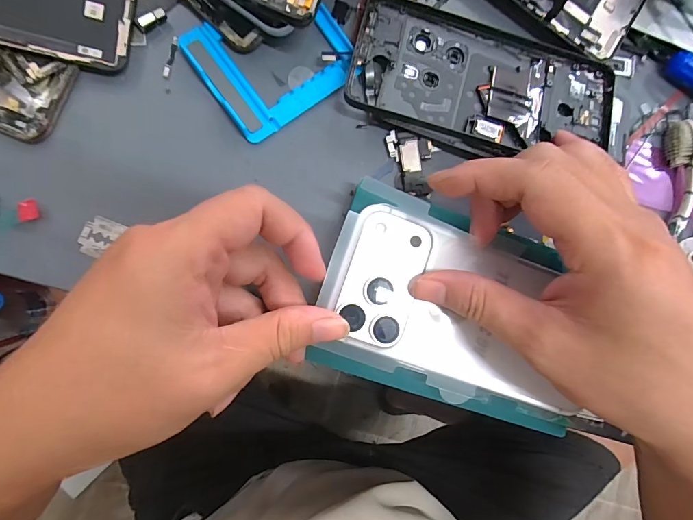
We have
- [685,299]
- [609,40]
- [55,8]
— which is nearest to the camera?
[685,299]

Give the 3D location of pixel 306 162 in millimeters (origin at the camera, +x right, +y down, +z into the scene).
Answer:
(-23, -58, 235)

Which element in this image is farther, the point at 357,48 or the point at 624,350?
the point at 357,48

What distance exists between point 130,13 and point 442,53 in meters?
0.177

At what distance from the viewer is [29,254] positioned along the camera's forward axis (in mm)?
211

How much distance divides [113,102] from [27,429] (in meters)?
0.169

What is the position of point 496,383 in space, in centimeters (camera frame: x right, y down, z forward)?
(8.6, 7.1, 21.1)

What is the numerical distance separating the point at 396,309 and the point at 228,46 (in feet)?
0.584

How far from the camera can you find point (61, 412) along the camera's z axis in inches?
5.39

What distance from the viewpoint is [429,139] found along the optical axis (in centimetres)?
23.2

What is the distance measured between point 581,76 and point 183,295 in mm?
268

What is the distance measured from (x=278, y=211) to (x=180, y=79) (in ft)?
0.376

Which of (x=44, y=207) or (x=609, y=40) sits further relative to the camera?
(x=609, y=40)

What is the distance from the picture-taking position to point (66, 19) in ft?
0.687

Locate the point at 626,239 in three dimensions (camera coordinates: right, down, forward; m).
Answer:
(0.107, -0.008, 0.141)

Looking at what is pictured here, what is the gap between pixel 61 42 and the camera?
209mm

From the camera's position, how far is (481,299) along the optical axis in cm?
18.2

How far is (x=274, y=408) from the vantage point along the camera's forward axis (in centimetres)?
48.5

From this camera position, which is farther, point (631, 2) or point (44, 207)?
point (631, 2)

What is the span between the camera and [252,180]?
229mm

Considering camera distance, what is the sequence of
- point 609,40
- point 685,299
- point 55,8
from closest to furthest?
point 685,299 < point 55,8 < point 609,40

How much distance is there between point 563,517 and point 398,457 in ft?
0.733

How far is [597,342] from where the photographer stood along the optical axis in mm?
147
